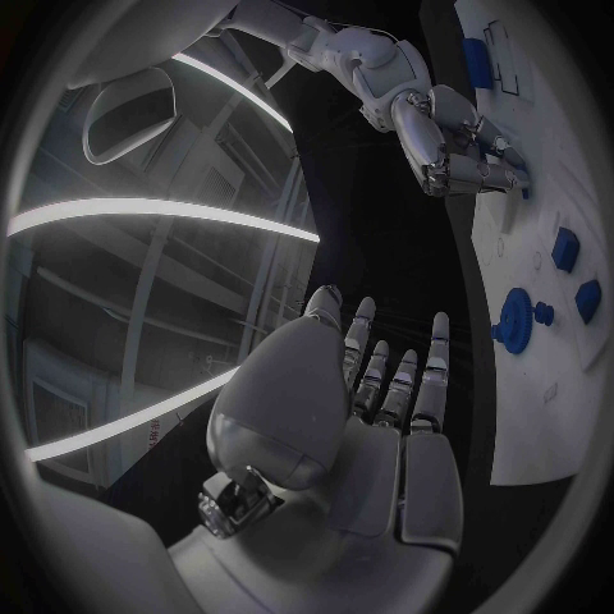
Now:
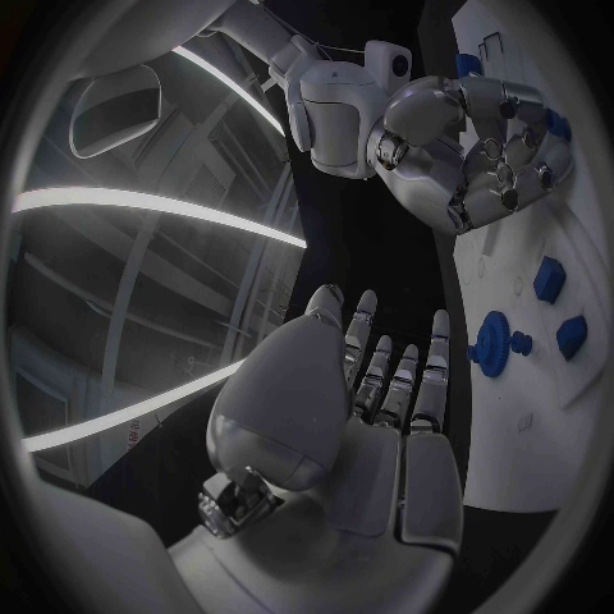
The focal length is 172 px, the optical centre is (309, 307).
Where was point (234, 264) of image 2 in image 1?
[248, 262]
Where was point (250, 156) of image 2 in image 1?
[258, 155]
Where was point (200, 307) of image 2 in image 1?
[216, 307]
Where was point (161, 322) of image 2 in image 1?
[178, 324]
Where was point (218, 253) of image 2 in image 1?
[231, 253]
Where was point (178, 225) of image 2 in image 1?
[191, 228]
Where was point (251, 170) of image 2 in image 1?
[260, 169]
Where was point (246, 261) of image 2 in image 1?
[259, 259]
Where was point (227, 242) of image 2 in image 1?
[240, 241]
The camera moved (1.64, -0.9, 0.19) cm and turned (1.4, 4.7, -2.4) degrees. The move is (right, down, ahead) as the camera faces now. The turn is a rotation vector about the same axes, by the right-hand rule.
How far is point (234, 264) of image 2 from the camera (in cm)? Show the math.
Same point in image 1: (248, 262)
Lens distortion: too large to triangulate
Estimated depth ≈ 222.7 cm
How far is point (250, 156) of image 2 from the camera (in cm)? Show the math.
Same point in image 1: (258, 155)
Lens distortion: too large to triangulate
Estimated depth ≈ 219.8 cm
